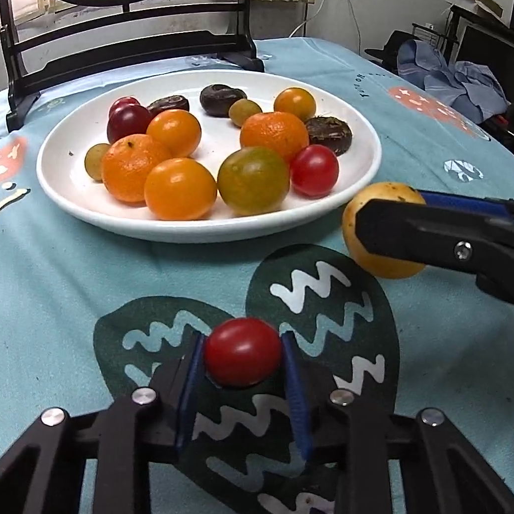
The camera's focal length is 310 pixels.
Input: Panning a tight window horizontally from the small red tomato at <242, 353> toward the dark red fruit at <132, 119>: is that a pan to the left or right?
Output: left
Input: Does the part of the white plate at <65, 182> fall inside the left half of the frame?
Output: yes
Input: An instruction says 'move ___ from the dark red fruit at <132, 119> to reach the small red tomato at <242, 353>' in the camera's view. Which word would make it wrong, left or right?
Output: left
